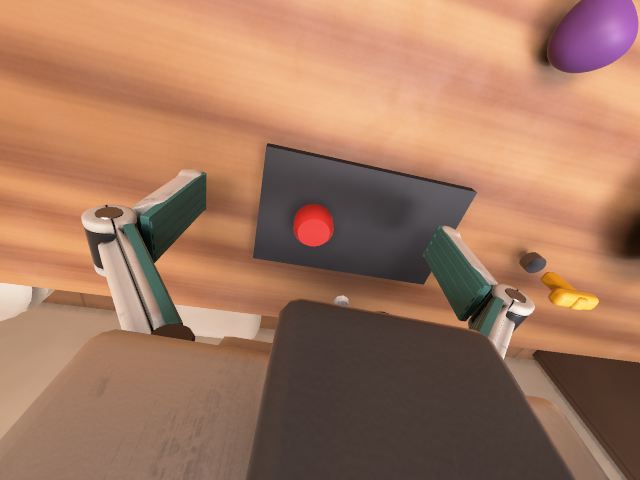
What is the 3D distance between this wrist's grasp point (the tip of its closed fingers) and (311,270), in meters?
0.079

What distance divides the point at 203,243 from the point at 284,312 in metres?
0.204

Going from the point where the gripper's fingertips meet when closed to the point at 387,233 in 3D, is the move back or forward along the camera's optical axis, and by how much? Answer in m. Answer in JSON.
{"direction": "forward", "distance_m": 0.038}

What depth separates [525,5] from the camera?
0.144 meters

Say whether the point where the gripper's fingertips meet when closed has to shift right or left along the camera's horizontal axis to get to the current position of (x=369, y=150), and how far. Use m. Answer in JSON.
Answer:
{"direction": "right", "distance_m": 0.031}

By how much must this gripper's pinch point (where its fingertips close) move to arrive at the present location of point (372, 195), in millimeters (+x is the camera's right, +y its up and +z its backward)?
(35, 17, -20)

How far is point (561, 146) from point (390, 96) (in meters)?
0.126

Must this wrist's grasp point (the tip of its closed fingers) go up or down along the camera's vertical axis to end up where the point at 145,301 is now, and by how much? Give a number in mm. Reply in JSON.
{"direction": "down", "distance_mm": 32}

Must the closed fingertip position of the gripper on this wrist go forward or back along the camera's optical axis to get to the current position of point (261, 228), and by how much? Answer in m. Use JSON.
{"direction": "forward", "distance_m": 0.032}

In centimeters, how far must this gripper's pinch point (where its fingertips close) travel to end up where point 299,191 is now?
3.0

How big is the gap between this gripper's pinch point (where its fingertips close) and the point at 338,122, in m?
0.060

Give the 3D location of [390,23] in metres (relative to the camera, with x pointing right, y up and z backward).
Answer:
(0.038, 0.116, -0.146)

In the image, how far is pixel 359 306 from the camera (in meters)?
0.265

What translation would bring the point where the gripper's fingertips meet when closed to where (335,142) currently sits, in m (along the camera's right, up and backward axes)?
(0.008, 0.049, -0.007)

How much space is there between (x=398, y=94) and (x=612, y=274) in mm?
271

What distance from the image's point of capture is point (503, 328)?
0.365 feet

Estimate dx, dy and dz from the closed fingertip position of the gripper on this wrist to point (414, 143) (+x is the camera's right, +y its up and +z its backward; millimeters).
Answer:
(61, 49, -9)

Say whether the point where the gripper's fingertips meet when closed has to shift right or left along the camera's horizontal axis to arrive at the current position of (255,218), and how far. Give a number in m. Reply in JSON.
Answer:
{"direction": "left", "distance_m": 0.051}

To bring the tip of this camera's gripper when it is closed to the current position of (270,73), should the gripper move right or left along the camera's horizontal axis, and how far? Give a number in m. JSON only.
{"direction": "left", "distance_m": 0.030}

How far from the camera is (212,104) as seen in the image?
0.165 metres
